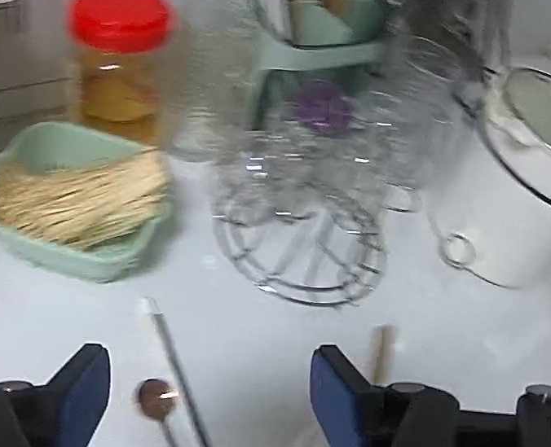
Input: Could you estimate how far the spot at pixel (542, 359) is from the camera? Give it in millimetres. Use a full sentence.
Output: From the lens, the spot at pixel (542, 359) is about 594mm away.
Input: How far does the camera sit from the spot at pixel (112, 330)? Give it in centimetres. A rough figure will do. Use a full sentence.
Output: Seen from the camera, the spot at pixel (112, 330) lies at a depth of 48cm.
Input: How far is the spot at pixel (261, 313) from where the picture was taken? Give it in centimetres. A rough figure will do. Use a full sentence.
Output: From the viewpoint of this photo, the spot at pixel (261, 313) is 53cm away.
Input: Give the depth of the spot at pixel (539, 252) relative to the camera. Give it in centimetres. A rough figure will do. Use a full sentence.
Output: Along the camera's viewing axis, the spot at pixel (539, 252) is 60cm out.
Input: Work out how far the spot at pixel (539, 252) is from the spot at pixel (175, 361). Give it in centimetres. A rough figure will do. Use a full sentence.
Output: The spot at pixel (175, 361) lies at a distance from the spot at pixel (539, 252) of about 38cm.
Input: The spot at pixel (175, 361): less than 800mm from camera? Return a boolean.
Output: true
